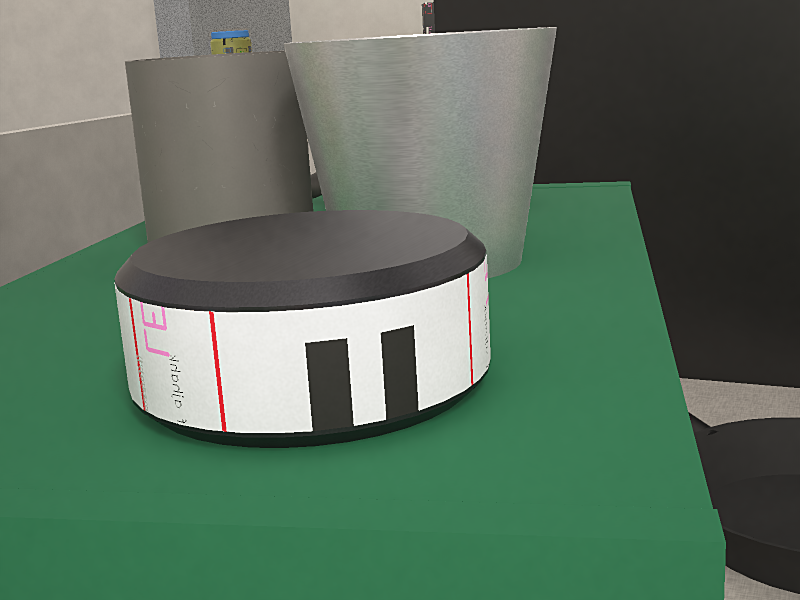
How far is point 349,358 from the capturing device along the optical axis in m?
0.196

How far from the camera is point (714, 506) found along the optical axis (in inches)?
31.60

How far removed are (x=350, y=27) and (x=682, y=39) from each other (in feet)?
9.435

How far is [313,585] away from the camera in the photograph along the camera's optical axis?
172mm

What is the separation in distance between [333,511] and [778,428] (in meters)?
0.769

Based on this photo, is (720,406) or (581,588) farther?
(720,406)

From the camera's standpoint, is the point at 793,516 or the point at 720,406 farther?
the point at 720,406

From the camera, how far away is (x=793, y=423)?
2.822ft

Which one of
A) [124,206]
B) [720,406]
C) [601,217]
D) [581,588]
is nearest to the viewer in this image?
[581,588]

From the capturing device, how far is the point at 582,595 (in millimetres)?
163

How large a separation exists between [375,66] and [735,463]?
0.658 metres

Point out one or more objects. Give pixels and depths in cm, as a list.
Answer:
- can [305,326]: 19.2 cm

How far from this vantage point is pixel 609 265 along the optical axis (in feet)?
1.106

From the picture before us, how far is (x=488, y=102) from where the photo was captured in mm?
304

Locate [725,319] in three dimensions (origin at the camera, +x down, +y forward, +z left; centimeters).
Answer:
(2.1, 106.4, -34.7)

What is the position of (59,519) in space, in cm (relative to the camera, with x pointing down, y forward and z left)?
(3.9, 17.7, 6.0)

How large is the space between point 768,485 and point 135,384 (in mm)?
728

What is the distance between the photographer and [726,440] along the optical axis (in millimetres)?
852
